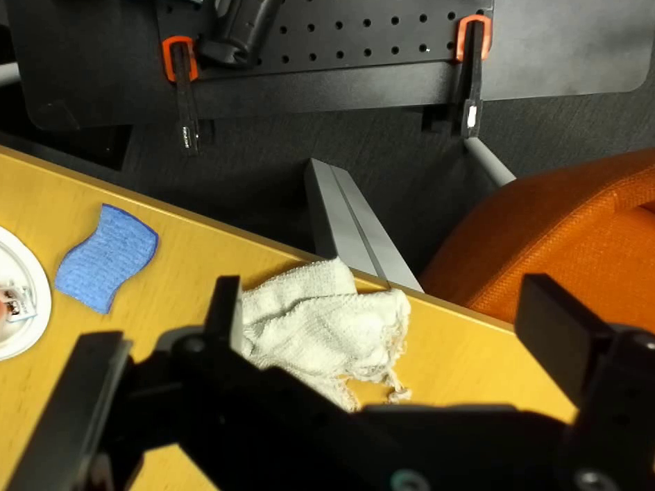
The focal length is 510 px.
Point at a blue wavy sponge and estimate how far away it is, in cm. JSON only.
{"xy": [107, 258], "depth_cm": 53.6}
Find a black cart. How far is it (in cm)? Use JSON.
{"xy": [333, 89], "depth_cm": 48.9}
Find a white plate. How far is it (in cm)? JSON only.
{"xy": [31, 269], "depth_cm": 54.7}
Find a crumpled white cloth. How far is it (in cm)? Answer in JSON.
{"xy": [326, 324], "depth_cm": 54.0}
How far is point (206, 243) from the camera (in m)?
0.544
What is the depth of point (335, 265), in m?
0.529
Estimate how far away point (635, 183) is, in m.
0.604
